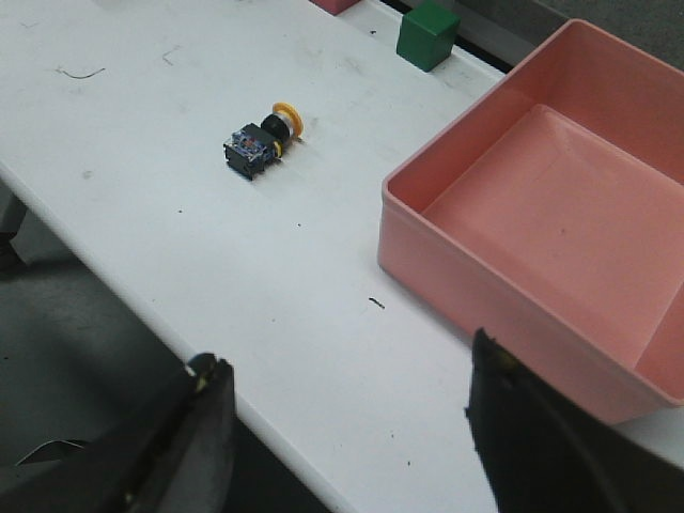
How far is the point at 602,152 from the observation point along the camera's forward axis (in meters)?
0.554

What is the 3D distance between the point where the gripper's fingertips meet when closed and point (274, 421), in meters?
0.287

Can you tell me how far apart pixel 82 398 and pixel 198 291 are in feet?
2.633

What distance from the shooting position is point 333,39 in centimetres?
61.9

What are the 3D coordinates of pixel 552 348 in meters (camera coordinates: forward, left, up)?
(0.357, -0.144, -0.071)

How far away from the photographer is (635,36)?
54.6 centimetres

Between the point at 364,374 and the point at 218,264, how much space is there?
0.154 metres

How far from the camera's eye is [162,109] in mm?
538

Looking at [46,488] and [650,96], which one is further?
[650,96]

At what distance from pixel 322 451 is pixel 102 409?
850mm

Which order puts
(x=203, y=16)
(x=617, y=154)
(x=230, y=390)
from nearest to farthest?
(x=230, y=390) → (x=617, y=154) → (x=203, y=16)

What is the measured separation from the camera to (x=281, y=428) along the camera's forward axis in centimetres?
38.0

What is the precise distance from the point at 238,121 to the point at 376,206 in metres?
0.171

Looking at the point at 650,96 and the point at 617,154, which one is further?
the point at 617,154

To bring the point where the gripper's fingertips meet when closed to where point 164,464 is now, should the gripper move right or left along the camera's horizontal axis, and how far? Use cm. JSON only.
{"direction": "left", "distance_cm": 2.9}

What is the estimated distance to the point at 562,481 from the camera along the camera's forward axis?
71 millimetres

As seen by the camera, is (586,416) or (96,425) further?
(96,425)

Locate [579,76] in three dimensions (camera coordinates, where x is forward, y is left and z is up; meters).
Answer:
(0.540, -0.245, 0.171)

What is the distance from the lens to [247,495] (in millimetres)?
1007

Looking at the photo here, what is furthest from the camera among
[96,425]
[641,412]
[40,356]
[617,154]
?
[40,356]

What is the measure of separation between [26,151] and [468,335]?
0.432m

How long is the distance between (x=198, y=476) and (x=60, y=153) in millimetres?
483

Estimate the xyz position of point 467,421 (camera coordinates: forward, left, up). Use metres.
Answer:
(0.394, -0.096, -0.132)

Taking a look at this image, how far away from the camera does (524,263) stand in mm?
472

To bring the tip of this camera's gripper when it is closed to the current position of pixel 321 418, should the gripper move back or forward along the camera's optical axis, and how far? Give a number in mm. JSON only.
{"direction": "forward", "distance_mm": 270}

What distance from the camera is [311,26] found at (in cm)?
62.8

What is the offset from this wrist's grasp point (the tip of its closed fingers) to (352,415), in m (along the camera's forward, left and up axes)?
(0.273, -0.007, -0.094)
